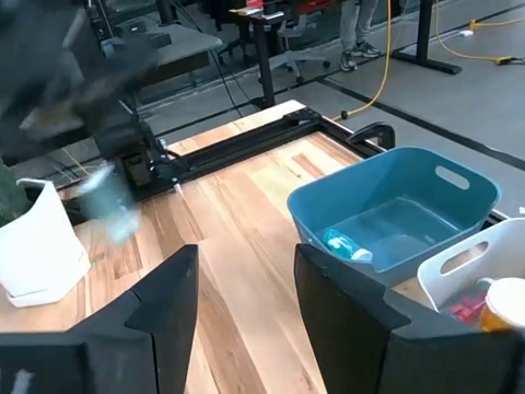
Query: If one arm comes in from the left edge of the photo and another from the right, which arm is nearer to the white cap @ column 521, row 301, right or left?
Result: right
Query: If air were blown at the white cap @ column 521, row 301 from the photo's middle outward, which way would the white cap @ column 521, row 301 be pushed, left or right?
Result: right
